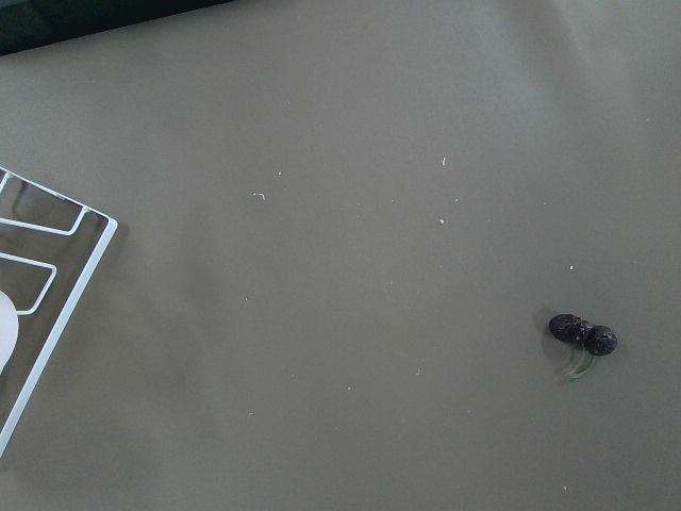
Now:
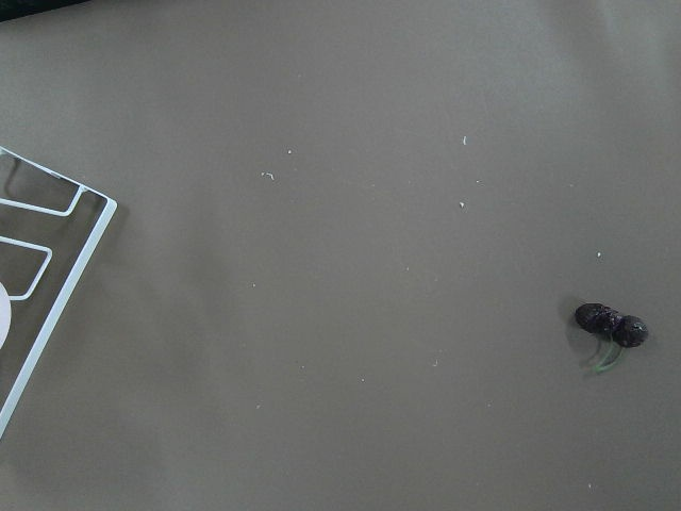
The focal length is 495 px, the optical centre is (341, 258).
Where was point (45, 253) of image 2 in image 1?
[50, 270]
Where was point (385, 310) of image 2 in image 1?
[370, 321]
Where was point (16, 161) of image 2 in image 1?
[23, 184]
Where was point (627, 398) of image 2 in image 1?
[599, 404]
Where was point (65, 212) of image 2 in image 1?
[69, 231]
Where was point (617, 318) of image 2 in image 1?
[587, 328]
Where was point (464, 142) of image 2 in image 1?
[443, 163]
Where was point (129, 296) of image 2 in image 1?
[128, 310]
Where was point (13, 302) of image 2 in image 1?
[20, 317]
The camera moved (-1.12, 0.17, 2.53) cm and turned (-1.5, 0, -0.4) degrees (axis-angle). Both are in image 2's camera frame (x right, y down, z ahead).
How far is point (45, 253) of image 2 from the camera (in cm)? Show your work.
Same point in image 1: (50, 270)
Lens distortion: small
With the camera's turn undone = (50, 270) rotated by (1.5, 0, 0.4) degrees = (50, 255)
Parallax in x = 50 − 45 = 5 px, too small to triangulate
Depth ≈ 39.5 cm
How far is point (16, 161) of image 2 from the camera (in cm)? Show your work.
Same point in image 1: (23, 184)
Lens distortion: small
With the camera's turn undone = (23, 184) rotated by (1.5, 0, 0.4) degrees = (22, 168)
Parallax in y = 168 − 161 = 7 px, too small to triangulate
Depth ≈ 40.7 cm
